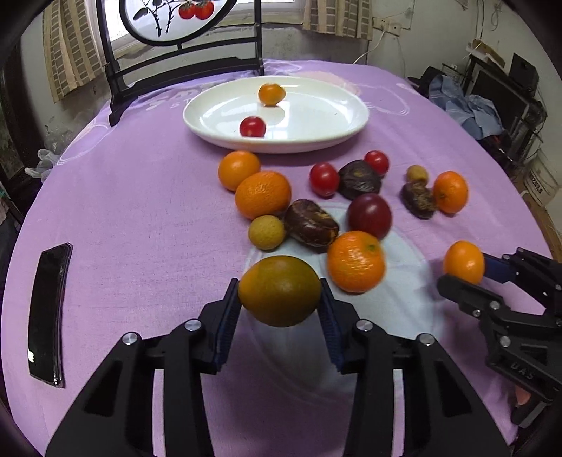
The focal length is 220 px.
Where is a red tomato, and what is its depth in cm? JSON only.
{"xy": [325, 178], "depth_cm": 18.0}
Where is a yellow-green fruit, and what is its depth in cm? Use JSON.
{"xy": [280, 289], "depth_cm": 9.4}
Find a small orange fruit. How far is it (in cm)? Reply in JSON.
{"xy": [355, 256], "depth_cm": 13.0}
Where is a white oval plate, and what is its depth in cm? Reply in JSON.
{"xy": [319, 115], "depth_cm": 28.4}
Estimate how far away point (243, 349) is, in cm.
12.4
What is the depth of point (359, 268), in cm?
12.8
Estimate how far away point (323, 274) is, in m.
0.15
